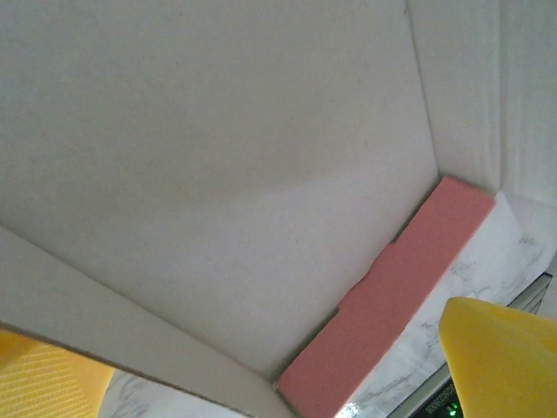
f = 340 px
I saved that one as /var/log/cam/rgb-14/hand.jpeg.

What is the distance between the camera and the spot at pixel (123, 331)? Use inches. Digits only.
3.2

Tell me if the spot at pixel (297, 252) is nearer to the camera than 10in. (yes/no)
yes

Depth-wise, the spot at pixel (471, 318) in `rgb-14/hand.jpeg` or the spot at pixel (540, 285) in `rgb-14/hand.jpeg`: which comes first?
spot at pixel (471, 318) in `rgb-14/hand.jpeg`

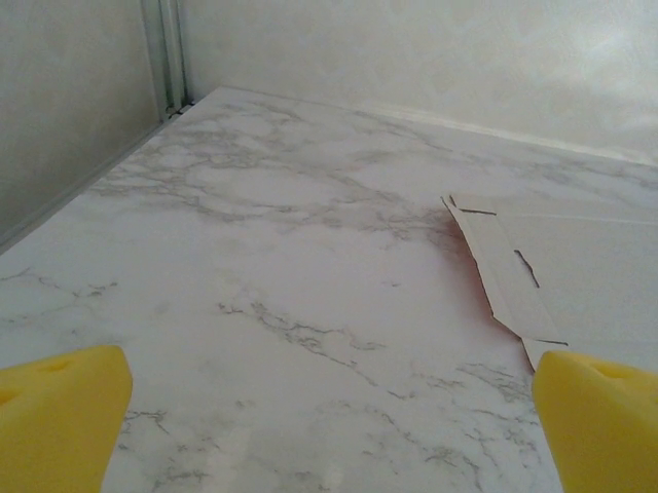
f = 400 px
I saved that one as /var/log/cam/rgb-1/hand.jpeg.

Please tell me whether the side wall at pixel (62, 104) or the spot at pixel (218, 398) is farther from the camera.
side wall at pixel (62, 104)

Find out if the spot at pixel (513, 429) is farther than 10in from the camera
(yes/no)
no

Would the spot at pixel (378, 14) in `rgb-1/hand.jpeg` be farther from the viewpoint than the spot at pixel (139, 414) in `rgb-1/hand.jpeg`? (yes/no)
yes

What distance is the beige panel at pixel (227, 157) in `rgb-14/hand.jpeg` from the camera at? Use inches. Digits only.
3.6

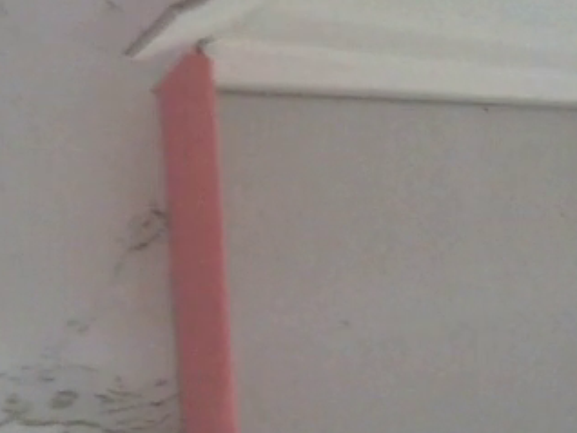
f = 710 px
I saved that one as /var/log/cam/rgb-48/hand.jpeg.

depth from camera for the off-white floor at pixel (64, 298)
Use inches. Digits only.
6.5

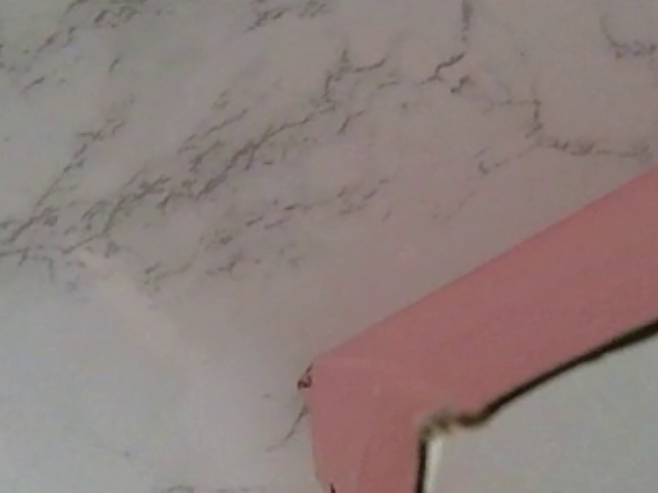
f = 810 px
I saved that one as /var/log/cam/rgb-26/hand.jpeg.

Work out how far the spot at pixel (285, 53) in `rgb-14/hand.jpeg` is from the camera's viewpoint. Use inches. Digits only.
3.6

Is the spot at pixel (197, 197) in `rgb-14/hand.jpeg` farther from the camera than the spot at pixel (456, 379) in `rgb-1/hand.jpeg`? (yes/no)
no

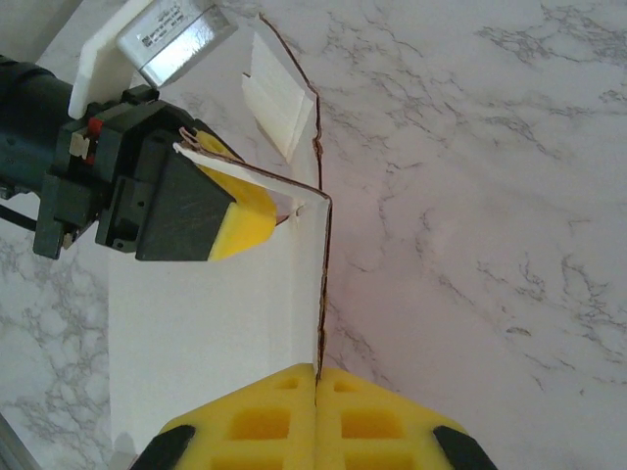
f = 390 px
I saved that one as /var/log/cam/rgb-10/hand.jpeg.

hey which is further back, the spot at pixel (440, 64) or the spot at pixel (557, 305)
spot at pixel (440, 64)

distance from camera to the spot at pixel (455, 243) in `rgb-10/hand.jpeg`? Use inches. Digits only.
11.5

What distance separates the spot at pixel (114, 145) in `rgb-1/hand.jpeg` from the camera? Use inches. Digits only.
16.2

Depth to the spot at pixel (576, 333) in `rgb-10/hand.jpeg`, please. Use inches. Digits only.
9.9

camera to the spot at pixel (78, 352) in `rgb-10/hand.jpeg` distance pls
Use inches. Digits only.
14.5

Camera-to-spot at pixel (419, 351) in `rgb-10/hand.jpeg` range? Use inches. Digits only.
10.9

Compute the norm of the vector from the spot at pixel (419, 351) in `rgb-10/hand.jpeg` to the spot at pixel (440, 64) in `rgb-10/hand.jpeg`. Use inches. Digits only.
9.9

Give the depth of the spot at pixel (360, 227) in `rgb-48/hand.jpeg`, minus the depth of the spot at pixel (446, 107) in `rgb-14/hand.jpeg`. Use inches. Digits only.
2.5

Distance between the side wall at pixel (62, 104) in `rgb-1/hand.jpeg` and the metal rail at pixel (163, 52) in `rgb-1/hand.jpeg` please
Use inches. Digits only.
6.3

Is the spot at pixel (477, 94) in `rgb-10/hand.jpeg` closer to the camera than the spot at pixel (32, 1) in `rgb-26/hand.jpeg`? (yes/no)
no

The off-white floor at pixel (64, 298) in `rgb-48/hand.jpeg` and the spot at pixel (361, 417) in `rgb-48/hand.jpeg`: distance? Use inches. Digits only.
3.4

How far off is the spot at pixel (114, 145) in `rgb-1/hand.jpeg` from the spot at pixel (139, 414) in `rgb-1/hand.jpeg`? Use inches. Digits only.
12.7

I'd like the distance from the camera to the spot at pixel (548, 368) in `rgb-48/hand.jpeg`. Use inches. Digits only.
9.0

